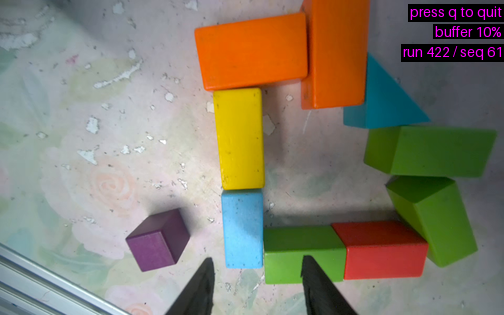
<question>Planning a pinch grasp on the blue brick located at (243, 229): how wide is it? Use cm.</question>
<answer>I'd estimate 2.8 centimeters.</answer>
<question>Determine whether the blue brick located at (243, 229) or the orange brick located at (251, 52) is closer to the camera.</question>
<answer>That would be the orange brick.</answer>
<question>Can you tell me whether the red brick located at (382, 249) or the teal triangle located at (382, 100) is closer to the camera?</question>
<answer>Closer: the teal triangle</answer>
